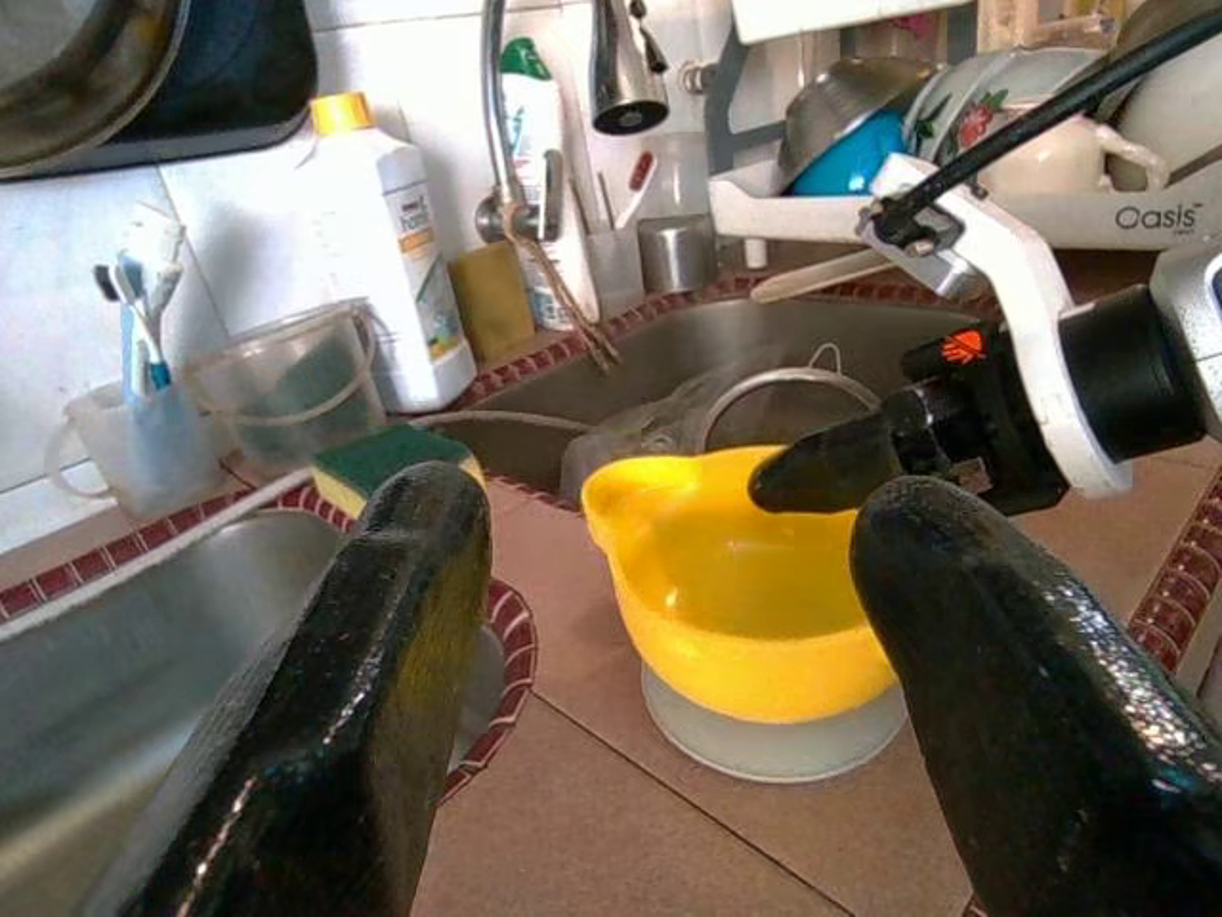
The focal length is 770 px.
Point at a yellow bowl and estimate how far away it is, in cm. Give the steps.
Position in the image: (737, 595)
Edges: (704, 456), (787, 782)
Size in the image = sqrt((787 - 704)^2 + (782 - 456)^2) = 336 px
Real size ≈ 11.6 cm
Distance from the camera = focal length * real size / size in the image = 770 * 11.6 / 336 = 26.6 cm
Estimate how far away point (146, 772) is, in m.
0.500
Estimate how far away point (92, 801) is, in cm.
48.3
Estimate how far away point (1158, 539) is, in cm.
32.0
